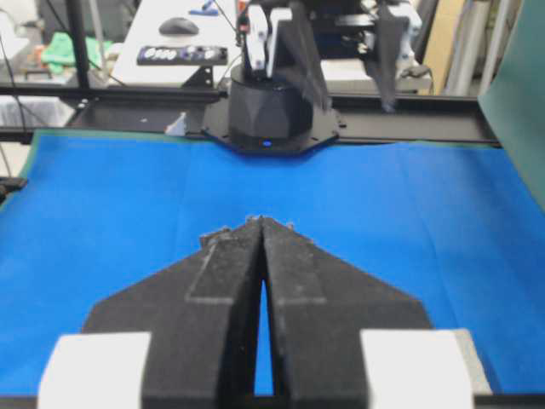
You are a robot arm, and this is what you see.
[INFO] point x=145, y=230 z-depth: 633 millimeters
[INFO] point x=41, y=175 observed depth: 735 millimeters
[INFO] black metal rail position in the image: x=129, y=89
[INFO] dark computer mouse (x, y): x=180, y=25
